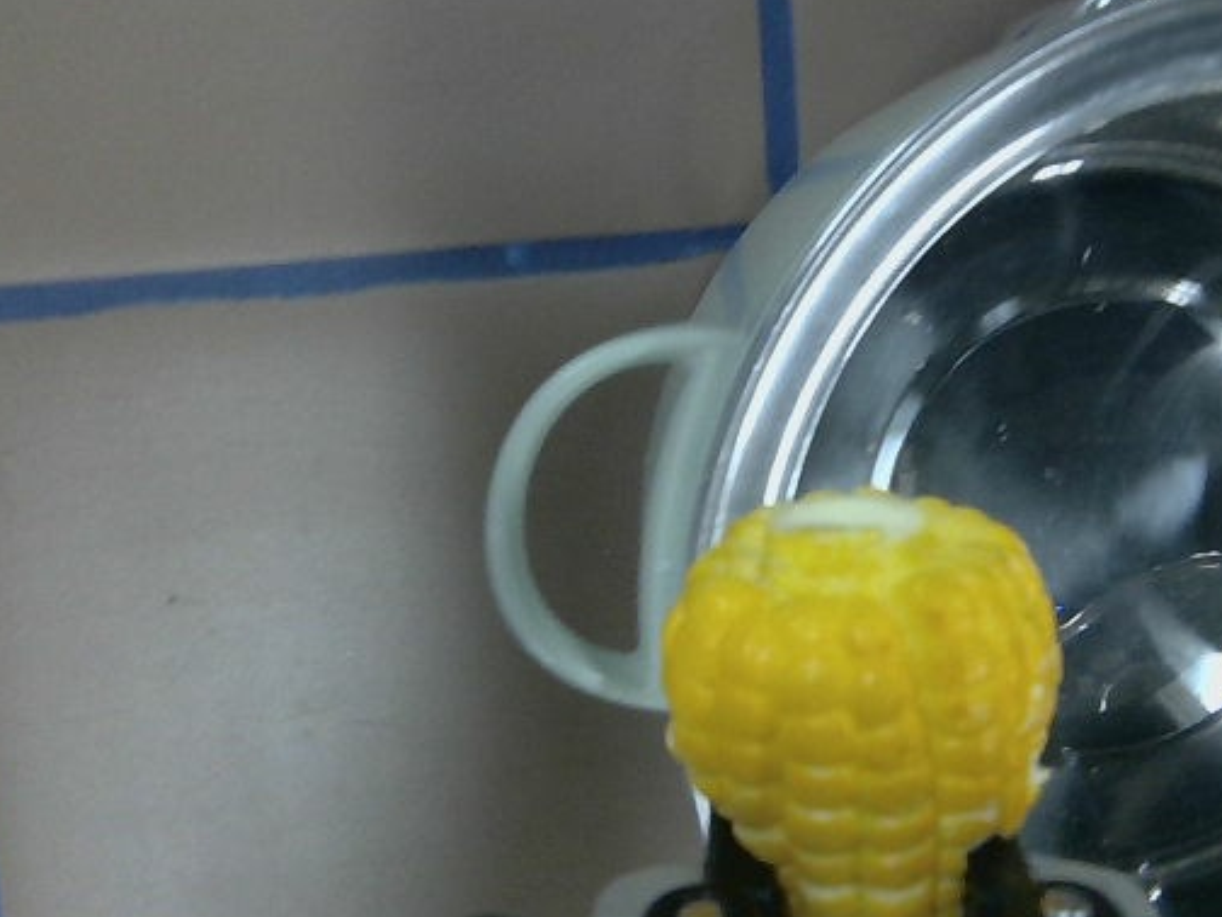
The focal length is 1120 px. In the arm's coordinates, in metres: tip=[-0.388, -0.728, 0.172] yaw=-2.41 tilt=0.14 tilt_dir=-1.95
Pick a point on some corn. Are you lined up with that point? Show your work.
Corn: pixel (864, 656)
Spot straight below the gripper: (847, 819)
Error right in the picture ~ -0.005 m
Error up in the picture ~ 0.033 m
Picture right, in the arm's axes = (cos(yaw), sin(yaw)) = (cos(-2.41), sin(-2.41)) = (-0.744, -0.668)
Picture up, in the arm's axes = (-sin(yaw), cos(yaw)) = (0.668, -0.744)
Move = error right * picture right + error up * picture up = -0.005 * (-0.744, -0.668) + 0.033 * (0.668, -0.744) = (0.026, -0.021) m
Goal = tip + move = (-0.388, -0.728) + (0.026, -0.021) = (-0.362, -0.749) m
Distance to move = sqrt(0.026**2 + (-0.021)**2) = 0.033 m
Lined up (within 0.02 m)? 0.033 >= 0.02, so no
